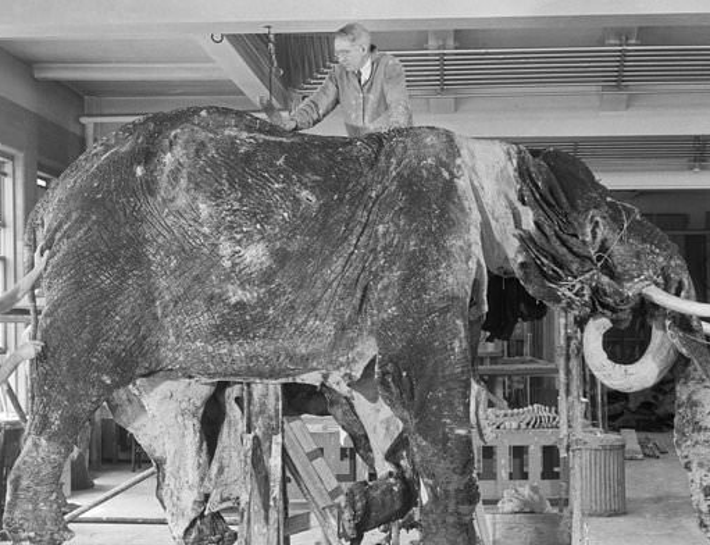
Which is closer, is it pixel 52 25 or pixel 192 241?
pixel 192 241

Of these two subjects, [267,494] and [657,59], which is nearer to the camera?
[267,494]

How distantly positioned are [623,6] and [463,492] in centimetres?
453

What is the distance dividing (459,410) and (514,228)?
3.29 feet

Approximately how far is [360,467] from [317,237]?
4620mm

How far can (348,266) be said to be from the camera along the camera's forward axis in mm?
6170

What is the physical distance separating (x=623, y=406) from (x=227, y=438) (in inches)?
493

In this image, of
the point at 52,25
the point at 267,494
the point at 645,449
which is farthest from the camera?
the point at 645,449

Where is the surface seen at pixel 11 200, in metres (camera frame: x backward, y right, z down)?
(-13.86, -3.67, -0.76)

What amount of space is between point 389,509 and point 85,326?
68.3 inches

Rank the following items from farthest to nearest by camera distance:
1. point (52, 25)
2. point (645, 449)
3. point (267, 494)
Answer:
point (645, 449) → point (52, 25) → point (267, 494)

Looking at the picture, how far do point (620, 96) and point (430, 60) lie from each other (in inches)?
118

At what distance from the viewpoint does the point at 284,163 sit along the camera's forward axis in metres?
6.26

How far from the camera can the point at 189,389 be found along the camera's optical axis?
257 inches

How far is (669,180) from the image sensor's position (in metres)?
17.0

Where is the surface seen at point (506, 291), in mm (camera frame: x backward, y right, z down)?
(-6980, 819, 102)

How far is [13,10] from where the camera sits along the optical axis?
32.5 feet

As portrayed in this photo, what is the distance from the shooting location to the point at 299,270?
20.3 ft

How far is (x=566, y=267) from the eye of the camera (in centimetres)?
629

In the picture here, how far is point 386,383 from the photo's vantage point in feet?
19.9

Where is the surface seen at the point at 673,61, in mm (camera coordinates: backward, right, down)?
(-11182, 2754, -1821)

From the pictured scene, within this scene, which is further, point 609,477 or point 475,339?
point 609,477

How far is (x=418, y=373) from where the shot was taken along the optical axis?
5.94 m
